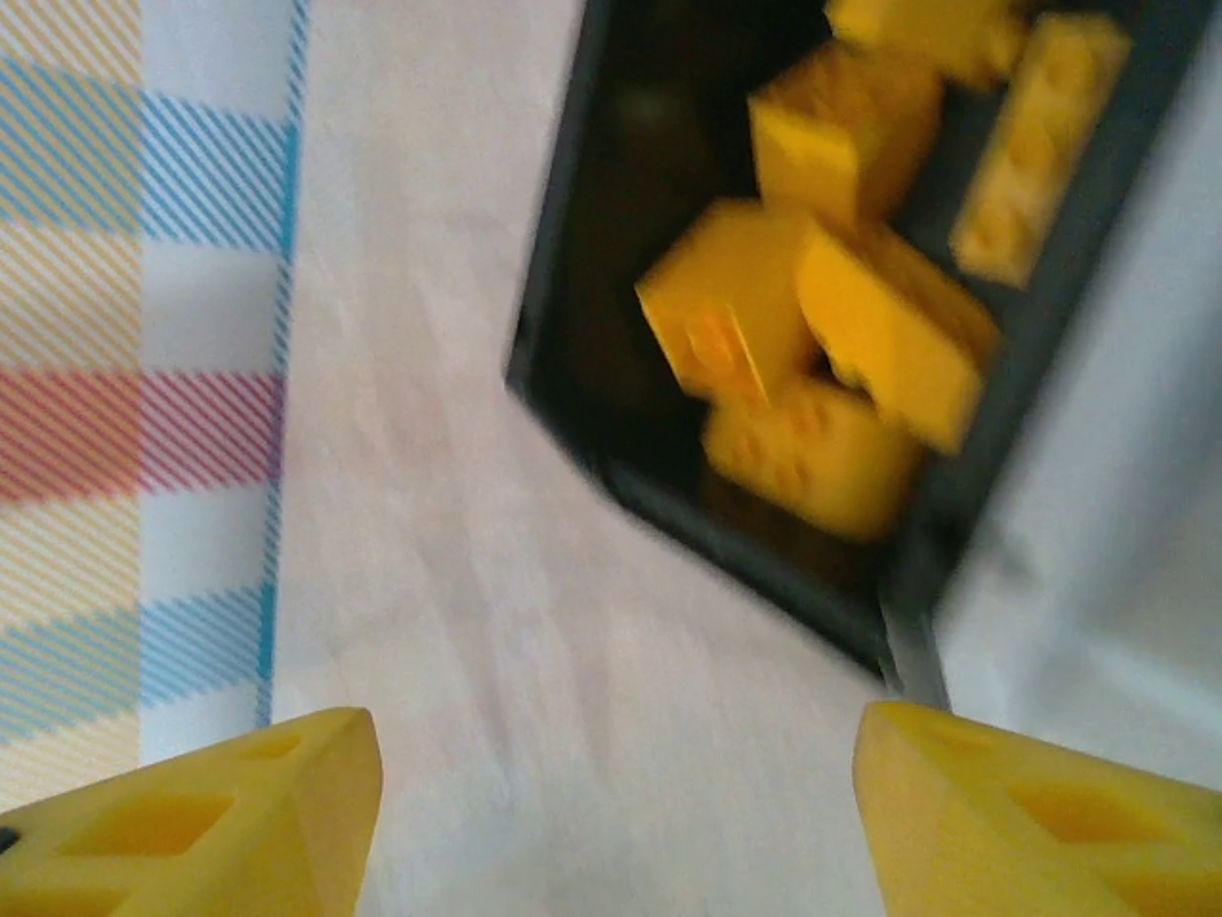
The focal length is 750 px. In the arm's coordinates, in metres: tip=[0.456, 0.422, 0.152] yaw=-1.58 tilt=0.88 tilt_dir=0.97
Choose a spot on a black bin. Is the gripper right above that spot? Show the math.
Black bin: at (575, 287)
Spot straight below the gripper: (988, 594)
Offset right in the image ≈ -0.071 m
Offset up in the image ≈ 0.077 m
Image right, in the arm's axes = (cos(yaw), sin(yaw)) = (cos(-1.58), sin(-1.58)) = (-0.009, -1.000)
Image up, in the arm's axes = (-sin(yaw), cos(yaw)) = (1.000, -0.009)
Move = offset right · image right + offset up · image up = -0.071 · (-0.009, -1.000) + 0.077 · (1.000, -0.009) = (0.078, 0.070) m
Target = tip + move = (0.456, 0.422) + (0.078, 0.070) = (0.534, 0.492) m
Distance to move = √(0.078² + 0.070²) = 0.105 m
Lined up (within 0.02 m)? 0.105 ≥ 0.02, so no
